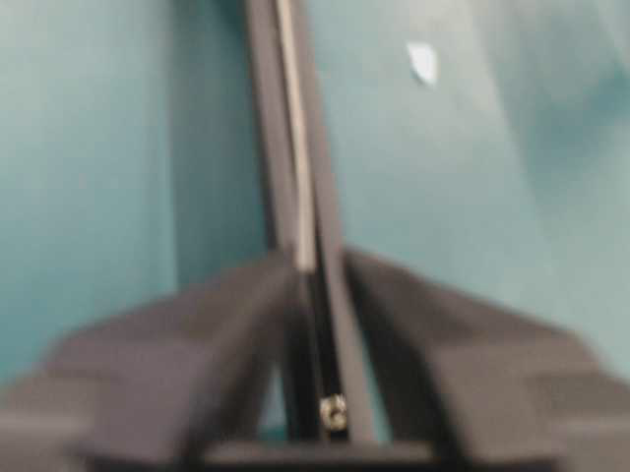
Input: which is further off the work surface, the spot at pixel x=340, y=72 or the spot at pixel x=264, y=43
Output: the spot at pixel x=264, y=43
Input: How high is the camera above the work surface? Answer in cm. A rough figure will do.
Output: approx. 20 centimeters
